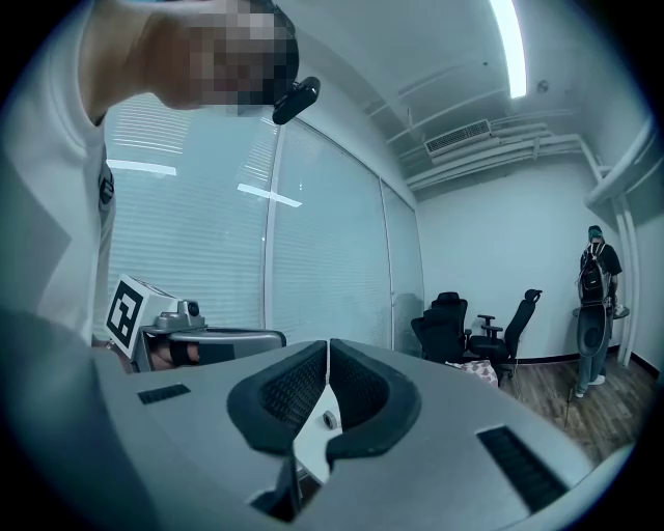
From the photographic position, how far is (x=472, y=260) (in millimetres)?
1794

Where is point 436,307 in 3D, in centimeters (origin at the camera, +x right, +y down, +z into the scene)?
(159.3, 69.4, 206.9)

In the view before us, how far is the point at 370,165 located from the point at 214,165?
141.7cm

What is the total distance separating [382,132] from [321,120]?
59.66 inches

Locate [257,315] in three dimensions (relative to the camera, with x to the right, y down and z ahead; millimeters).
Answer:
(-305, 224, 595)

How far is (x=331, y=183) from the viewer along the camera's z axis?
1008 mm

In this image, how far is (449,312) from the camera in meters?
1.870

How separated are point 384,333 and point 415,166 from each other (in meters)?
2.604

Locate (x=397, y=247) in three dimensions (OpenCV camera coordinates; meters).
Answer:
(0.711, -0.156, 1.594)

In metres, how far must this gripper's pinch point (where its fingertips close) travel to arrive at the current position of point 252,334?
0.070

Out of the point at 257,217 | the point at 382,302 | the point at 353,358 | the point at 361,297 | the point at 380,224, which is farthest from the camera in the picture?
the point at 380,224

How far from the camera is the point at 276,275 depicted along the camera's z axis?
0.670 metres

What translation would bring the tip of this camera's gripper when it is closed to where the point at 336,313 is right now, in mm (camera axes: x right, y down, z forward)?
(38, 249, 777)

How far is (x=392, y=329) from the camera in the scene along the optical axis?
1315mm

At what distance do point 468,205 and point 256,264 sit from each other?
283.0 cm

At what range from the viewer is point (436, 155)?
164.4cm

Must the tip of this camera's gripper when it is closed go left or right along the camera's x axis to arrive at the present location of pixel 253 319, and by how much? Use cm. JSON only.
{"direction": "left", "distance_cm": 31.1}

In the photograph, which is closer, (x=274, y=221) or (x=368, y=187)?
(x=274, y=221)

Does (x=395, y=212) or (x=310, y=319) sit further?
(x=395, y=212)

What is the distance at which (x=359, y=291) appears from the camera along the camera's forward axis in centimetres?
105.1

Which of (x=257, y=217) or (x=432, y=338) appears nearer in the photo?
(x=257, y=217)

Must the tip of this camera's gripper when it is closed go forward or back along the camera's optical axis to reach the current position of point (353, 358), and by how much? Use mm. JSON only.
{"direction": "back", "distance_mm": 23}

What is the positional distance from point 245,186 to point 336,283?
0.699 meters

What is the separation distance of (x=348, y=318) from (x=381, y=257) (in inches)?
24.96

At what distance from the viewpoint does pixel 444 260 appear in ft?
6.840

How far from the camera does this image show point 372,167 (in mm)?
1458

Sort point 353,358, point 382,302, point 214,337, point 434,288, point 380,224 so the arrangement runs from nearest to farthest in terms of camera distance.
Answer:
1. point 353,358
2. point 214,337
3. point 382,302
4. point 380,224
5. point 434,288
